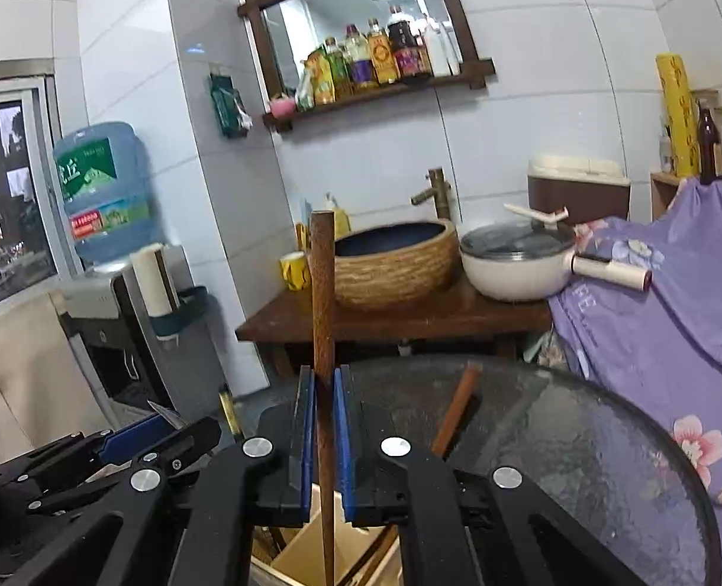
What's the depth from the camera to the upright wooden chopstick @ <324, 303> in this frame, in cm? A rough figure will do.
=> 11 centimeters, roughly.
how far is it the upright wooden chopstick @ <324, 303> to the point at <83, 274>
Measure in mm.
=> Approximately 1136 millimeters.
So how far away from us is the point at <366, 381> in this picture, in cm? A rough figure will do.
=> That's 62 centimeters.
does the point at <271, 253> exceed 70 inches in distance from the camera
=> No
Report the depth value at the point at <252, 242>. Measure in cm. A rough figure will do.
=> It's about 107 centimeters away.
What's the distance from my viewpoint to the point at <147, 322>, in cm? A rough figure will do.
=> Looks like 84 centimeters.
